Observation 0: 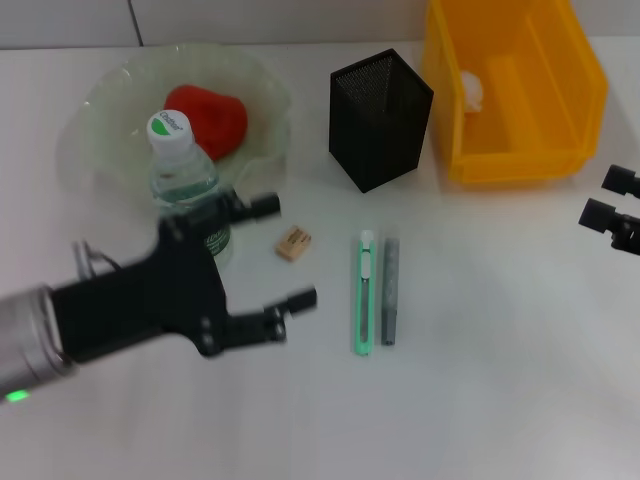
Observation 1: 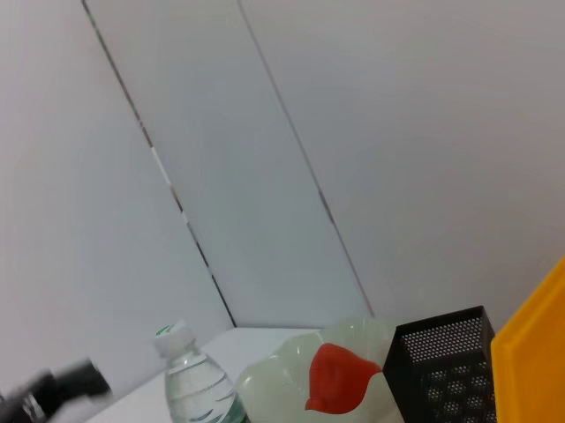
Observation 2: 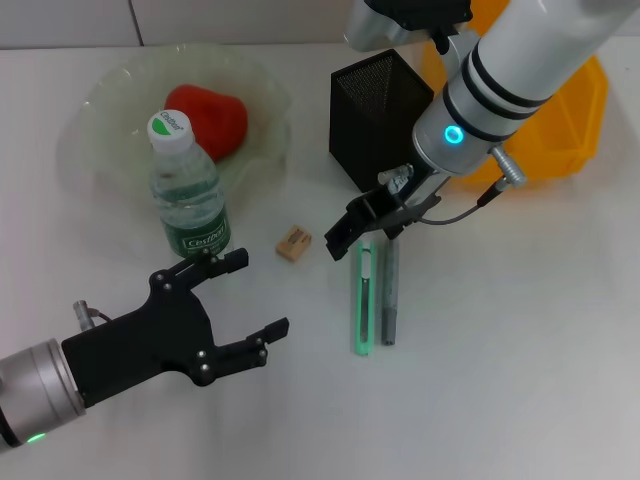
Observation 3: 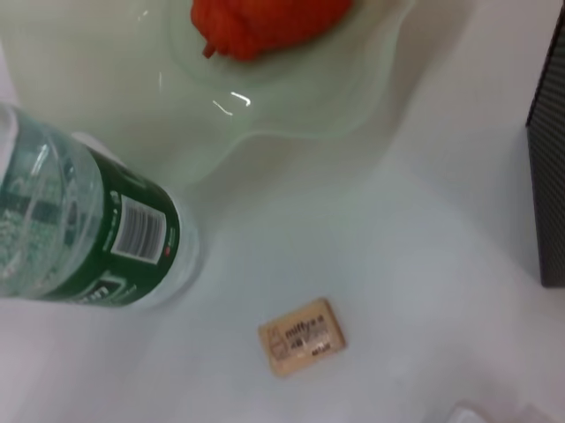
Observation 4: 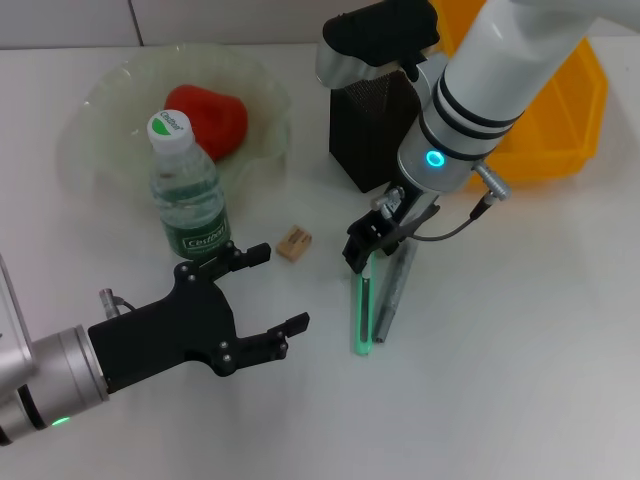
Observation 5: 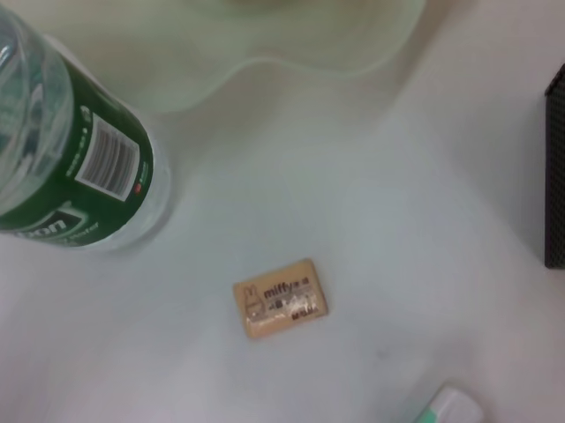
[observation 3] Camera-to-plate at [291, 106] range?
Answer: Close to 10.1 in.
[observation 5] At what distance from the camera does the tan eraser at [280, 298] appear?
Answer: I'd estimate 7.8 in.
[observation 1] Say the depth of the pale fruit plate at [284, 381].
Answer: Roughly 24.7 in from the viewpoint.
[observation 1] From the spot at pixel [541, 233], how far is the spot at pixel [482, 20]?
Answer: They're about 7.8 in apart.
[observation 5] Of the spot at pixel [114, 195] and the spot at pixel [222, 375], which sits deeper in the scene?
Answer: I think the spot at pixel [222, 375].
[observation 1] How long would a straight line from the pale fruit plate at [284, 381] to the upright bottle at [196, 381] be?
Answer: Roughly 8.0 in in a straight line.
